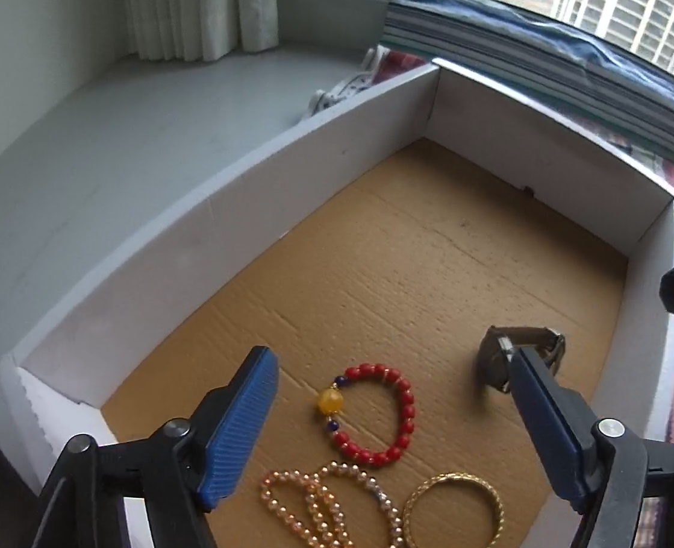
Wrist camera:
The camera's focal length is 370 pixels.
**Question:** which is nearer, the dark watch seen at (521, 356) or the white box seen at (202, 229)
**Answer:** dark watch

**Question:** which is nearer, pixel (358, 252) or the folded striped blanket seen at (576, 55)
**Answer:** pixel (358, 252)

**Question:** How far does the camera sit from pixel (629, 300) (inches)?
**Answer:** 10.5

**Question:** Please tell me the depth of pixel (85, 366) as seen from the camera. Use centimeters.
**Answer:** 20.3

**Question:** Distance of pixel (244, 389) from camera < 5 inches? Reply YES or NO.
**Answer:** YES

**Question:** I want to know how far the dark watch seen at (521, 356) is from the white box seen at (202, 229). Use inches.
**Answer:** 8.1

